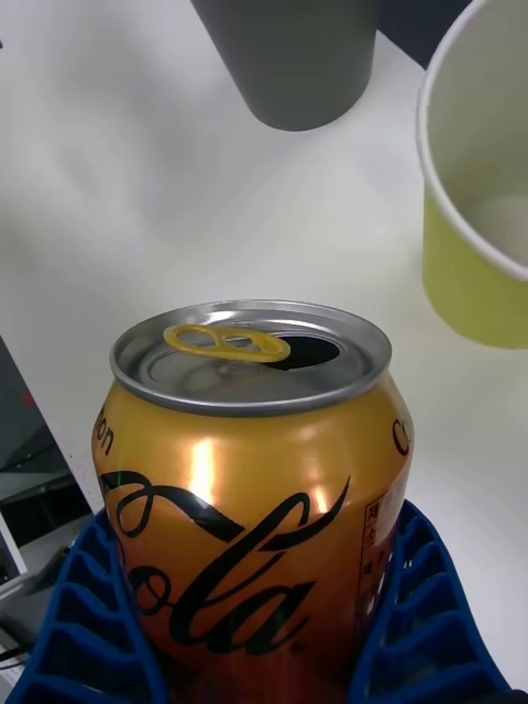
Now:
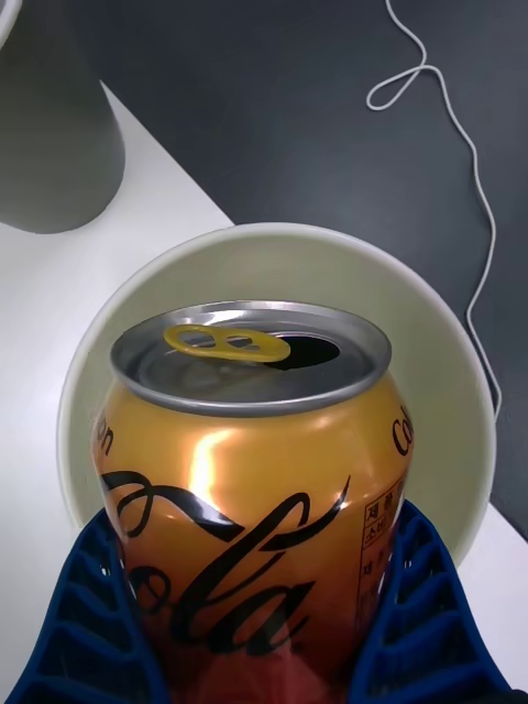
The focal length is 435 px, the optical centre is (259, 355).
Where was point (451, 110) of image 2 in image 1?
out of view
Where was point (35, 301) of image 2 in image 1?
[270, 201]
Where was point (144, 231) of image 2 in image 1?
[372, 141]
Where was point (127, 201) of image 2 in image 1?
[358, 117]
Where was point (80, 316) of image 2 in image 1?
[309, 212]
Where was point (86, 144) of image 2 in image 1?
[360, 26]
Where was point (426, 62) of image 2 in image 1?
out of view
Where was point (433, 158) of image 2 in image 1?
out of view
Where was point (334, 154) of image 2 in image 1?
out of view
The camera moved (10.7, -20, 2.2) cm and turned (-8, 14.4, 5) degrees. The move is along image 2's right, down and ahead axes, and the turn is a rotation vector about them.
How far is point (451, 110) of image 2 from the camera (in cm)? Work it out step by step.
Match in image 1: out of view, so can't triangulate
Estimated depth ~ 55.1 cm
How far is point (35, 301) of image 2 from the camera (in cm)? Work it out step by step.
Match in image 1: (270, 201)
Lens distortion: small
With the camera's turn undone = (270, 201) rotated by (8, -14.4, -5) degrees = (138, 127)
Parallax in y = 127 - 301 = -174 px
Pixels from centre = 127 - 355 = -228 px
Depth = (focal length * move down - pixels from centre * move ahead) / parallax = (435 * (-20) - (-228) * 2.2) / (-174) = (-8700 - (-501.6)) / (-174) = -8198.4 / (-174) = 47.1 cm
